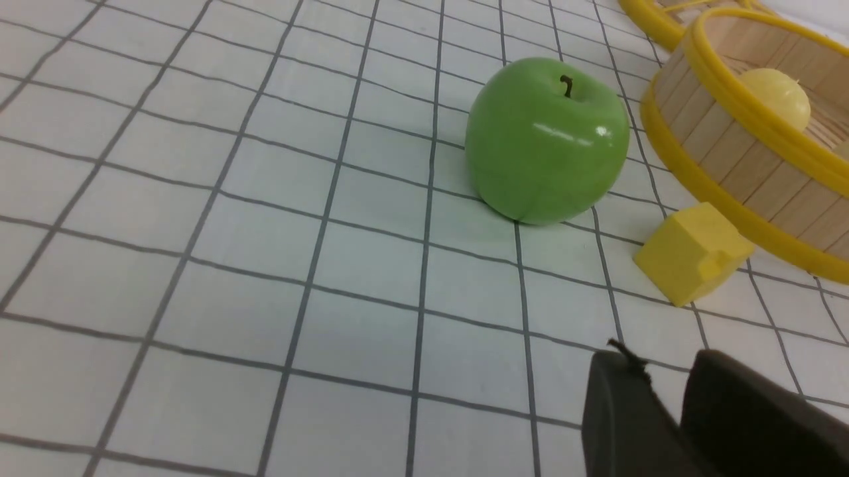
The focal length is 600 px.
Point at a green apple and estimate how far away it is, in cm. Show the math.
Pixel: (547, 140)
Opposite edges: (505, 216), (581, 71)
Span in pixels = sqrt((581 - 505)^2 + (216 - 71)^2) = 164 px
True span: about 7.8 cm
Depth = focal length * true span / span in pixels = 600 * 7.8 / 164 = 28.5 cm
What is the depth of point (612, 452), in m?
0.08
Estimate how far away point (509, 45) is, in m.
0.44
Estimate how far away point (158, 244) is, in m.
0.23
